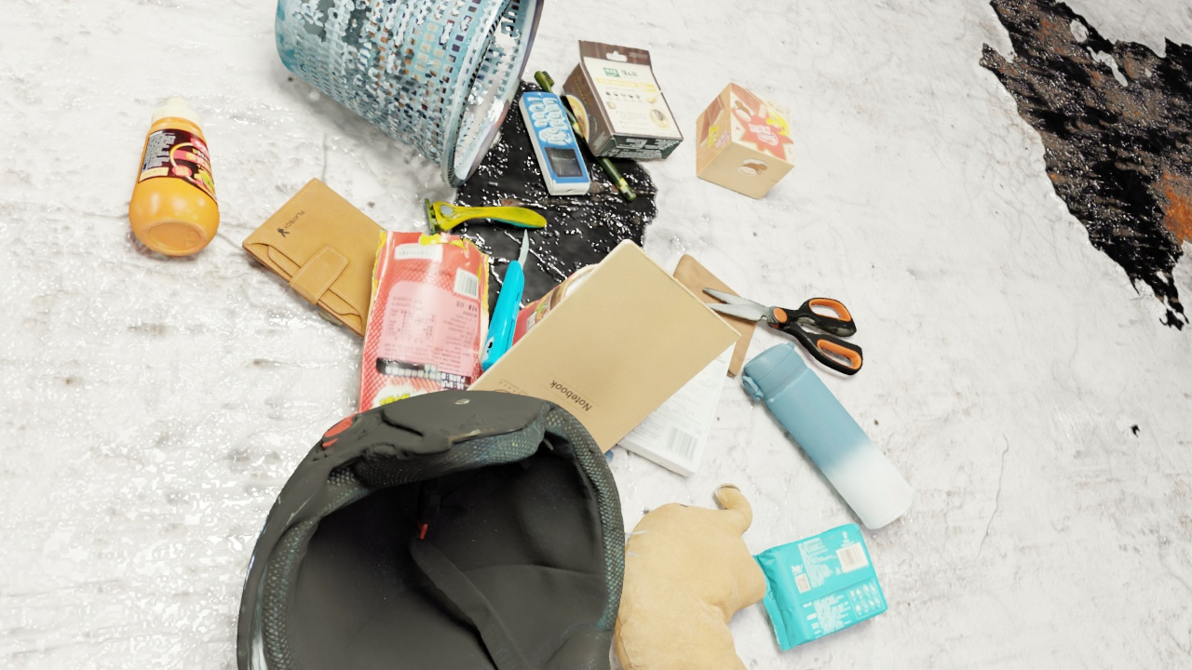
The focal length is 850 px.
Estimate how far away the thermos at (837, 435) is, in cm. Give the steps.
Opposite edges: (758, 355), (896, 519)
Real size parallel to the image plane ≈ 23.0 cm
Apparent size = sqrt((896 - 758)^2 + (519 - 355)^2) = 214 px
Depth = focal length * real size / apparent size = 850 * 23.0 / 214 = 91.4 cm
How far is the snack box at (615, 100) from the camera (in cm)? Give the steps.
Opposite edges: (591, 41), (639, 160)
Real size parallel to the image plane ≈ 14.9 cm
Apparent size = sqrt((639 - 591)^2 + (160 - 41)^2) = 128 px
Depth = focal length * real size / apparent size = 850 * 14.9 / 128 = 98.9 cm
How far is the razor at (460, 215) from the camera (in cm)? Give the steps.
Opposite edges: (427, 215), (546, 225)
Real size parallel to the image plane ≈ 12.0 cm
Apparent size = sqrt((546 - 427)^2 + (225 - 215)^2) = 119 px
Depth = focal length * real size / apparent size = 850 * 12.0 / 119 = 85.7 cm
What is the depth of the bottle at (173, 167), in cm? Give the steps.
Opposite edges: (160, 106), (186, 256)
Real size parallel to the image plane ≈ 12.8 cm
Apparent size = sqrt((186 - 160)^2 + (256 - 106)^2) = 152 px
Depth = focal length * real size / apparent size = 850 * 12.8 / 152 = 71.6 cm
